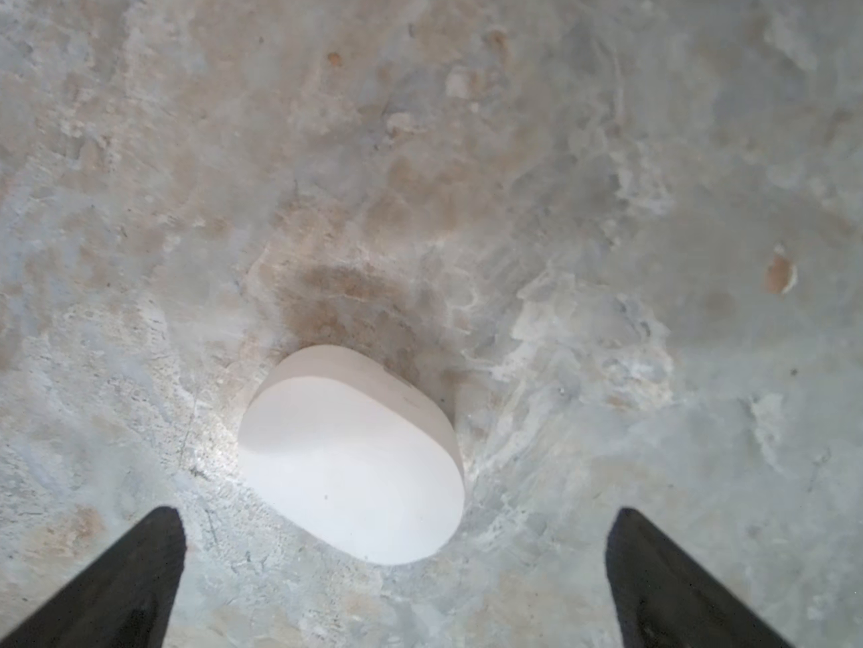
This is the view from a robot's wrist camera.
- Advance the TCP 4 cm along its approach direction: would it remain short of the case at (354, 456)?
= No
